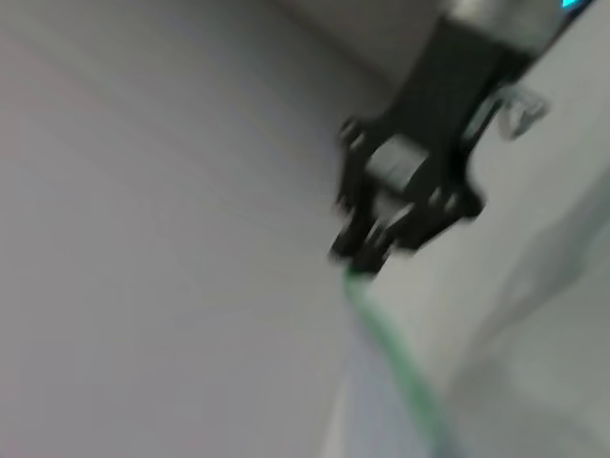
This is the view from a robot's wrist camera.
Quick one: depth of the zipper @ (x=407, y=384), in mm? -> 617
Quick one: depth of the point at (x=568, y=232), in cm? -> 53.6
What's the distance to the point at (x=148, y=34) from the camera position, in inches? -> 35.2
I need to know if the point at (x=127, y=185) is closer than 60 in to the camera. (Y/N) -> Y
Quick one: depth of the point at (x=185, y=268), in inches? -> 28.6
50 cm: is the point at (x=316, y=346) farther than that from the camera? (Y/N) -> Y
